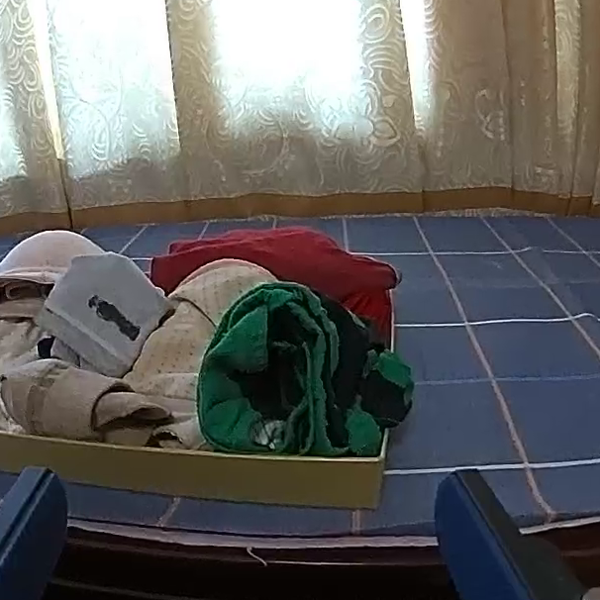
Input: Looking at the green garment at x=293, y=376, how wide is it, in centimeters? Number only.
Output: 10.3
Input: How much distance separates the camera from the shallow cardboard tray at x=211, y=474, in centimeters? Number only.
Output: 28.4
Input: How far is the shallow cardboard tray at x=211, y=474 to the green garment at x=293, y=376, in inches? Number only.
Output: 2.4
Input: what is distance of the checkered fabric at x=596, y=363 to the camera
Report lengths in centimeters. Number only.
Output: 37.6
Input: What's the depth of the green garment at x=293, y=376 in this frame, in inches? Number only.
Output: 11.5
